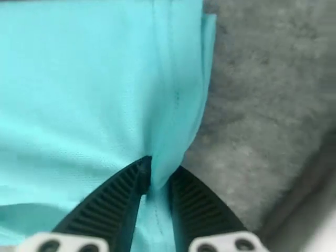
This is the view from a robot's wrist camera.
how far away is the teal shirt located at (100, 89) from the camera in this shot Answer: About 4.6 in.
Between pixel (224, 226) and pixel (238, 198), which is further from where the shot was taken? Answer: Pixel (238, 198).
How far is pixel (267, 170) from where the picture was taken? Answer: About 5.4 in.
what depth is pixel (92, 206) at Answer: About 3.6 in.
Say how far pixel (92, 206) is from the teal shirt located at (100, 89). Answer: About 2.2 in.
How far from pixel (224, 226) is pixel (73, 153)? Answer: About 3.5 in.
